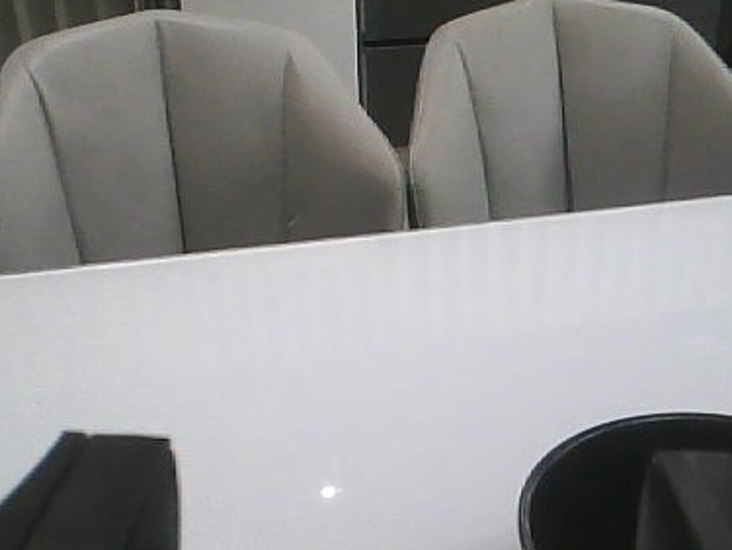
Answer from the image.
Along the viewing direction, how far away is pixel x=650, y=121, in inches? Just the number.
48.6
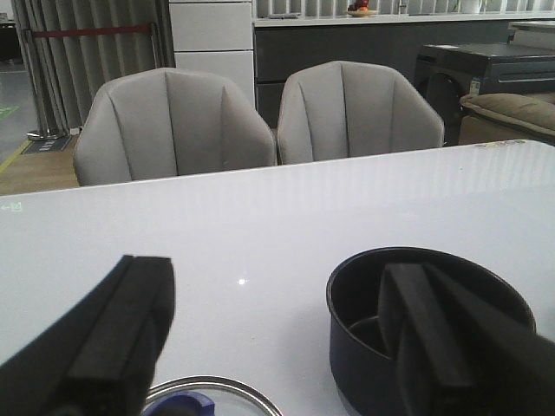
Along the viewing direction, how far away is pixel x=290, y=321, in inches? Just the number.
18.7
